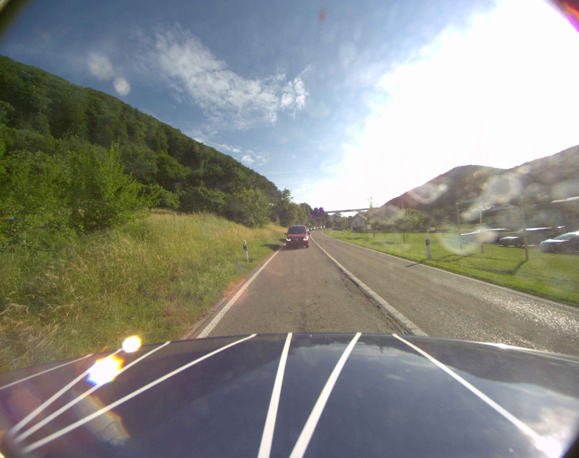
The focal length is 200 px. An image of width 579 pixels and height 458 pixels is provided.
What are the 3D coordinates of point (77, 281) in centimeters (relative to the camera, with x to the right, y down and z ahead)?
(-393, 93, 376)

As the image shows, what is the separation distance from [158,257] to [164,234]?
493 centimetres

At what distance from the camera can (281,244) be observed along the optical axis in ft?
66.1

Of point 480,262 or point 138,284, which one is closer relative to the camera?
point 138,284

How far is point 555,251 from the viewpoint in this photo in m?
15.9

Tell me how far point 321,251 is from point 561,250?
19040mm

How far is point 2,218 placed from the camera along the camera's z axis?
207 inches

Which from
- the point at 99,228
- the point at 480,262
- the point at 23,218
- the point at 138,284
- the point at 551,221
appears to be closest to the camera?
the point at 138,284

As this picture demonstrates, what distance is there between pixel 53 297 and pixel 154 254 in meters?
3.20

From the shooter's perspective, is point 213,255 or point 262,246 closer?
point 213,255

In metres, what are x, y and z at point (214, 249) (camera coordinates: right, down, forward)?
(-3.97, 0.94, 10.63)

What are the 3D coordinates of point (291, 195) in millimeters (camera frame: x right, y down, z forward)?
(274, -12316, 69716)

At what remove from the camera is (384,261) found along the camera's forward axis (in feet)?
29.9

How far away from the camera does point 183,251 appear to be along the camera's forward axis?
27.4 feet

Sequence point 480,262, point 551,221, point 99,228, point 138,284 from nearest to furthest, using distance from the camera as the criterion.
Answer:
1. point 138,284
2. point 99,228
3. point 480,262
4. point 551,221

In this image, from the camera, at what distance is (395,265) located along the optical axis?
322 inches

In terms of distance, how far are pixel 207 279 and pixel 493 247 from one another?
87.1 ft

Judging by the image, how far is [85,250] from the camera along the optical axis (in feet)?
21.4

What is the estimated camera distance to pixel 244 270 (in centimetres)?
753

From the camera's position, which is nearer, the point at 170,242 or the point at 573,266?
the point at 170,242

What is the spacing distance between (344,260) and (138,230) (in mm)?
9850

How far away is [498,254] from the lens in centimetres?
1493

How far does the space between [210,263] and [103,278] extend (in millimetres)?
4215
